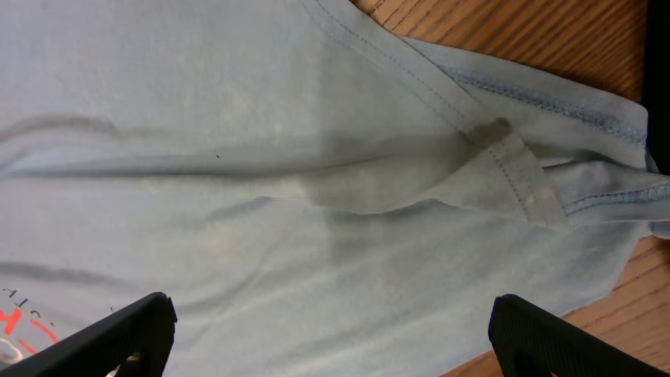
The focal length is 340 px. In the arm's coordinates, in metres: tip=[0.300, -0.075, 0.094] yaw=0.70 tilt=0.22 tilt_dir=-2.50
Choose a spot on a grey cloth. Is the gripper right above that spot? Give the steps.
Grey cloth: at (289, 167)
Going straight down, the gripper lands at: (372, 180)
Error right in the image: about -0.048 m
Error up in the image: about 0.002 m
Image right, in the arm's axes = (cos(yaw), sin(yaw)) = (cos(0.70), sin(0.70)) = (0.765, 0.644)
Image up, in the arm's axes = (-sin(yaw), cos(yaw)) = (-0.644, 0.765)
Move = error right * image right + error up * image up = -0.048 * (0.765, 0.644) + 0.002 * (-0.644, 0.765) = (-0.038, -0.029) m
Goal = tip + move = (0.300, -0.075) + (-0.038, -0.029) = (0.262, -0.104) m
Length of the move = sqrt((-0.038)^2 + (-0.029)^2) = 0.048 m
Lined up (within 0.02 m)? 0.048 >= 0.02, so no
